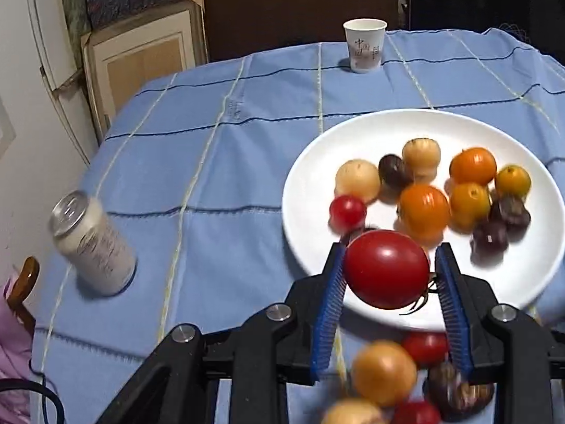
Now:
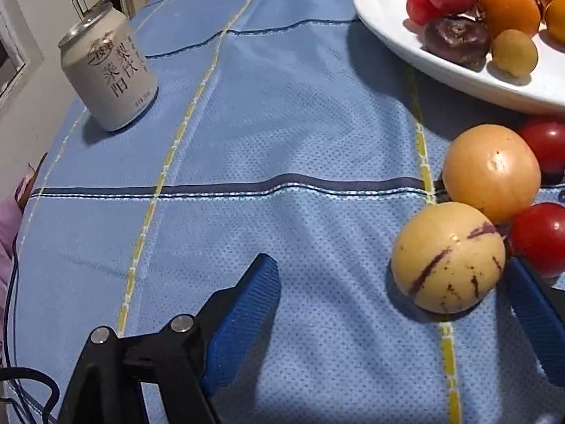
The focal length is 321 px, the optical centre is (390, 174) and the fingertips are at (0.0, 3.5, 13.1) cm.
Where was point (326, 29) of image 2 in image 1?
[266, 219]
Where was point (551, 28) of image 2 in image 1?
[455, 216]
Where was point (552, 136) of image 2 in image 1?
[429, 344]
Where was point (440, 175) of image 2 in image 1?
[350, 371]
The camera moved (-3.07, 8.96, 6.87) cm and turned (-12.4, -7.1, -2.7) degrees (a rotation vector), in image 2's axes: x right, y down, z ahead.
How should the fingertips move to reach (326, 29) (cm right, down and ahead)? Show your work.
In image 1: (266, 219)
Lens distortion: too large to triangulate
Depth ≈ 23.6 cm
Right of the camera ≈ -5.1 cm
Down from the camera ≈ -11.6 cm
From the fingertips = (right, down, depth) - fingertips = (-5.1, -11.6, 23.6) - (0.0, 3.5, 13.1) = (-5.1, -15.1, 10.5) cm
If I closed now, would that point be between the fingertips? no
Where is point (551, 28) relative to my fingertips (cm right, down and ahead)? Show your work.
In image 1: (455, 216)
Lens distortion: too large to triangulate
Depth ≈ 20.1 cm
Right of the camera ≈ 12.1 cm
Down from the camera ≈ -10.9 cm
From the fingertips = (right, down, depth) - fingertips = (12.1, -10.9, 20.1) - (0.0, 3.5, 13.1) = (12.1, -14.4, 7.0) cm
If I closed now, would that point be between the fingertips? no
